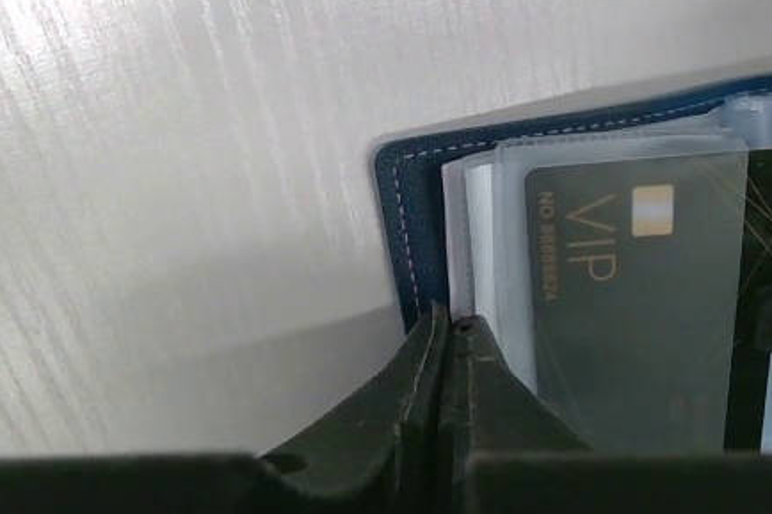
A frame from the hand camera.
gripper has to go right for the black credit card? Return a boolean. true
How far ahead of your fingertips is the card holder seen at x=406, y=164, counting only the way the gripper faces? 2 centimeters along the approach axis.
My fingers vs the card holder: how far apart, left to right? It comes to 1 centimeter to the left.
